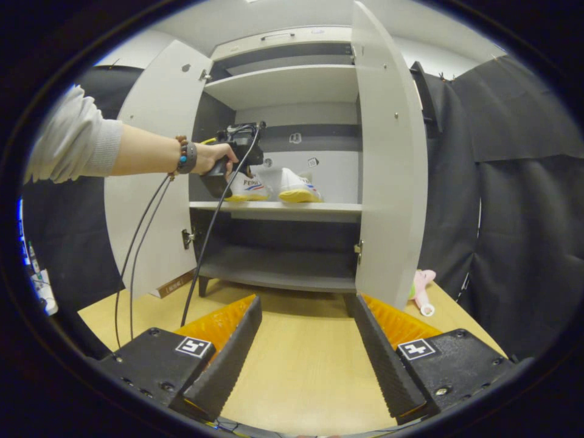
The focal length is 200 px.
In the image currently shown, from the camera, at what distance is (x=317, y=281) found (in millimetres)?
438

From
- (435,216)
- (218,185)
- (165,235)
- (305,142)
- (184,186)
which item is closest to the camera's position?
(218,185)

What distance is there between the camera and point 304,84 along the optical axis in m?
0.482

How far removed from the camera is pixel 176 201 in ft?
1.458

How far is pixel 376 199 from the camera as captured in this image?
0.276 m

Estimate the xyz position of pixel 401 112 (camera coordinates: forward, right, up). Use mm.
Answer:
(146, 107, 124)

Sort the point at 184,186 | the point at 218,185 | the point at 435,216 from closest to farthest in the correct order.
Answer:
the point at 218,185 → the point at 184,186 → the point at 435,216

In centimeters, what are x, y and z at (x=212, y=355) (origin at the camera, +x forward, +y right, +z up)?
(6.3, -4.0, -7.1)

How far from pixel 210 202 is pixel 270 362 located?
45.2cm

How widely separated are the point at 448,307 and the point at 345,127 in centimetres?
77.8

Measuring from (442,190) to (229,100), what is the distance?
40.16 inches

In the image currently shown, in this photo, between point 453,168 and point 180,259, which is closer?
point 180,259

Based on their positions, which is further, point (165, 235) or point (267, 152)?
point (267, 152)

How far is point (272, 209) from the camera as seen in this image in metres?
0.452

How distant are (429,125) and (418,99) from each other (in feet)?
2.936

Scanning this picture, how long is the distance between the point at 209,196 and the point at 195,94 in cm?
38.9

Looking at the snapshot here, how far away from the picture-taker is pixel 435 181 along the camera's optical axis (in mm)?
723

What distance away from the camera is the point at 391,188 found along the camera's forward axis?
20.4cm

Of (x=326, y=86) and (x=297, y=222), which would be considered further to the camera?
(x=297, y=222)

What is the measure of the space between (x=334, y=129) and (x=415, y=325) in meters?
0.703

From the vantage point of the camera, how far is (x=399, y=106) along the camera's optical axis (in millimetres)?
146

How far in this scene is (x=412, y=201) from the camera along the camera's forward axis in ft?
0.476

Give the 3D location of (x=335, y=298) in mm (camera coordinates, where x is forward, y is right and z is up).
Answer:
(536, 128, -273)
